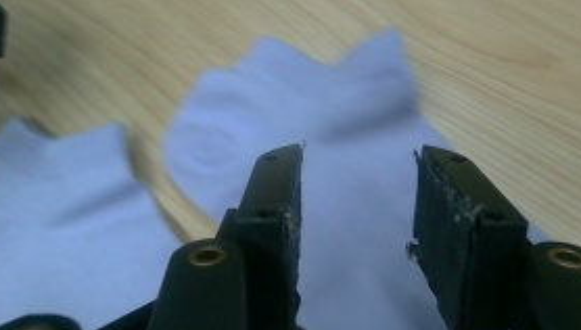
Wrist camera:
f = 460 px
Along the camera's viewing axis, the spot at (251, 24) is 20.4cm out.
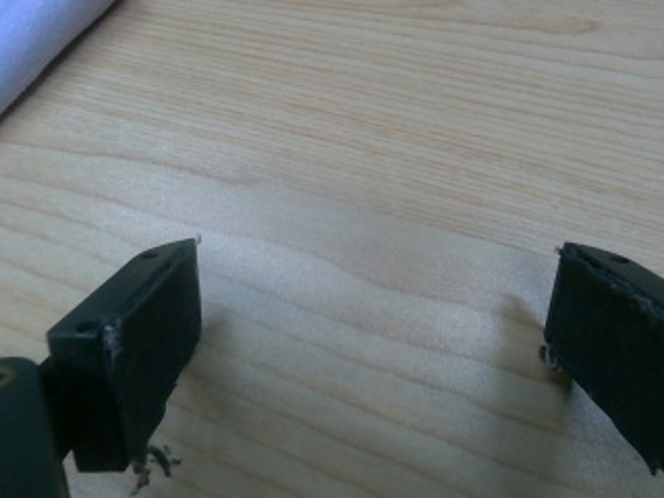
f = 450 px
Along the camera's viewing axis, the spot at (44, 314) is 10.4cm out.
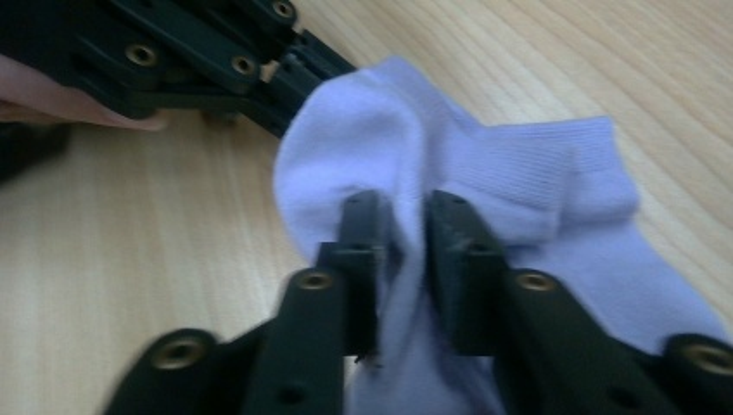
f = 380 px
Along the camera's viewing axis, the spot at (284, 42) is 11.0cm out.
